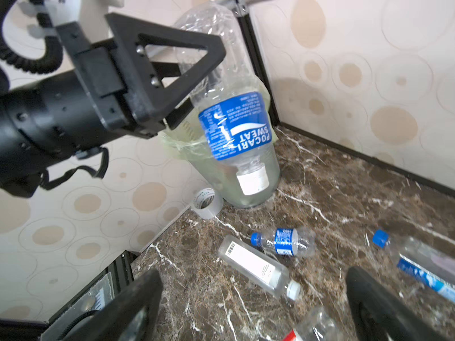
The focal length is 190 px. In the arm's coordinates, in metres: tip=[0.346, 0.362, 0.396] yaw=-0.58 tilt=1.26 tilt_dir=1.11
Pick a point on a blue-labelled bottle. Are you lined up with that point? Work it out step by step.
Blue-labelled bottle: pixel (289, 242)
Going straight down, the gripper lands: below the image
Gap right in the image: about -0.025 m
Gap up in the image: about 0.158 m
Image right, in the arm's axes = (cos(yaw), sin(yaw)) = (cos(-0.58), sin(-0.58)) = (0.836, -0.548)
Image up, in the arm's axes = (-sin(yaw), cos(yaw)) = (0.548, 0.836)
Move = gap right * image right + gap up * image up = -0.025 * (0.836, -0.548) + 0.158 * (0.548, 0.836) = (0.066, 0.146) m
New position = tip + move = (0.346, 0.362) + (0.066, 0.146) = (0.412, 0.508) m
Distance to move = sqrt(0.066^2 + 0.146^2) = 0.160 m
Lined up (within 0.02 m)? 0.160 >= 0.02, so no
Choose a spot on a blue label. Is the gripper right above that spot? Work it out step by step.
Blue label: pixel (234, 121)
Going straight down, the gripper lands: below the image
Gap right in the image: about -0.012 m
Gap up in the image: about 0.117 m
Image right, in the arm's axes = (cos(yaw), sin(yaw)) = (cos(-0.58), sin(-0.58)) = (0.836, -0.548)
Image up, in the arm's axes = (-sin(yaw), cos(yaw)) = (0.548, 0.836)
Move = gap right * image right + gap up * image up = -0.012 * (0.836, -0.548) + 0.117 * (0.548, 0.836) = (0.054, 0.104) m
New position = tip + move = (0.346, 0.362) + (0.054, 0.104) = (0.400, 0.466) m
Distance to move = sqrt(0.054^2 + 0.104^2) = 0.117 m
Lined up (within 0.02 m)? 0.117 >= 0.02, so no
